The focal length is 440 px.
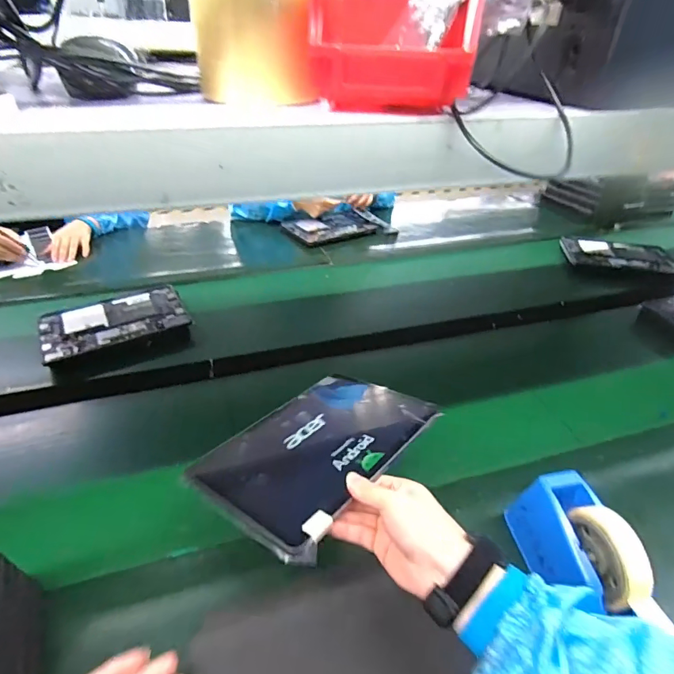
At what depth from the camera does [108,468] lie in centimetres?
66.6

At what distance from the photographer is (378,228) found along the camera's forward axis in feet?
4.204

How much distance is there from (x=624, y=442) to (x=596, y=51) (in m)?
0.547

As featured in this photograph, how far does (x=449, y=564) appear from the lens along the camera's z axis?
0.332m

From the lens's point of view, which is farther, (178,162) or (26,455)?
(26,455)

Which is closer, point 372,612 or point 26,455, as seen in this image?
point 372,612

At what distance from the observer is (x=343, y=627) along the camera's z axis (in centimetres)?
43.2

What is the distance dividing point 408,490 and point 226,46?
0.378m

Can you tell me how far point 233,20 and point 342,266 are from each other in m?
0.806

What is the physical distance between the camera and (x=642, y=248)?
1.157m

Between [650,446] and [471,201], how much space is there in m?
1.236

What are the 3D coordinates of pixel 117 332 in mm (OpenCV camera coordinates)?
(-401, -8, 792)

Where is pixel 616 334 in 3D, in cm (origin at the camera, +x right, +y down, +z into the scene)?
(61.2, -0.7, 97.8)

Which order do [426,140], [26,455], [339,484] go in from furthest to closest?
[26,455] → [339,484] → [426,140]

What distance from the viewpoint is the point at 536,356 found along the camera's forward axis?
101.9cm

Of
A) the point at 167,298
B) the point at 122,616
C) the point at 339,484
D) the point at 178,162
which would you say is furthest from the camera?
the point at 167,298

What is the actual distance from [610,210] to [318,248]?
90.5 cm

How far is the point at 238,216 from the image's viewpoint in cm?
127.0

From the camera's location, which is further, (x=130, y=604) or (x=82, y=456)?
(x=82, y=456)

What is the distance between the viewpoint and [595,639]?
0.933ft

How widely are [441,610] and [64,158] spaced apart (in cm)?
38.1

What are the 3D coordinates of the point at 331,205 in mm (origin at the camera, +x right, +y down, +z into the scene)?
(-18, -381, 1265)

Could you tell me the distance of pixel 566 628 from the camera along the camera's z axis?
0.290m
